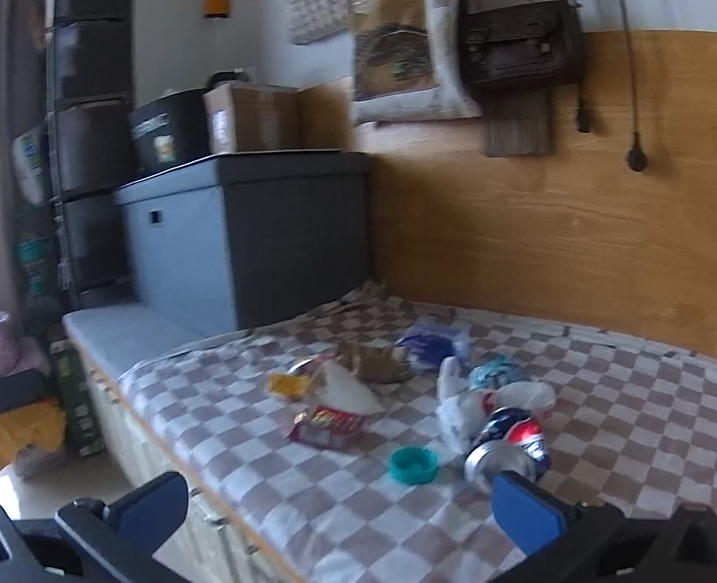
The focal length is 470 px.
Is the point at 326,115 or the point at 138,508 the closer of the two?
the point at 138,508

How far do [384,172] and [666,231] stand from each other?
0.597m

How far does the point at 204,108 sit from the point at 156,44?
52.9cm

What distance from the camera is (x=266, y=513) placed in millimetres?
399

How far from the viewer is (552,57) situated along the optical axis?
24.04 inches

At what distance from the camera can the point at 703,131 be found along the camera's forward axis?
0.529m

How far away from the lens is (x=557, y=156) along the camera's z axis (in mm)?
721

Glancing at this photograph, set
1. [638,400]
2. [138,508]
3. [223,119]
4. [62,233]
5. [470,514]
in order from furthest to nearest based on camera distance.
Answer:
[62,233] → [223,119] → [638,400] → [470,514] → [138,508]

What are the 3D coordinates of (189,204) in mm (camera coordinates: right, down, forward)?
(-342, -184, 912)

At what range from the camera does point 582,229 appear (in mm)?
719

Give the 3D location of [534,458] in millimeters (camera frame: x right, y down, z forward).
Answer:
(163, 148, 388)

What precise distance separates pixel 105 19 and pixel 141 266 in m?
0.868

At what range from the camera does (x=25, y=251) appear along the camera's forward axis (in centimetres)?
153.6

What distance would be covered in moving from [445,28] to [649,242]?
0.472 meters

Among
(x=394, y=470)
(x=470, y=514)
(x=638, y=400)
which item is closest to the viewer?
(x=470, y=514)

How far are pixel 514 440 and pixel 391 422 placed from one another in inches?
6.82

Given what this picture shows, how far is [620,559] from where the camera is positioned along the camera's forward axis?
0.227 ft

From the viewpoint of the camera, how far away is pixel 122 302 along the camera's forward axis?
52.88 inches

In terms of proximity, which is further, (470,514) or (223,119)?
(223,119)

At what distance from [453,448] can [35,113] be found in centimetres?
196.9

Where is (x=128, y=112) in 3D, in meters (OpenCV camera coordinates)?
(-0.729, -0.603, 1.319)

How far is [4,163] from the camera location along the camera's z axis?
57.14 inches

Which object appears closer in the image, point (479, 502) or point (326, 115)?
point (479, 502)
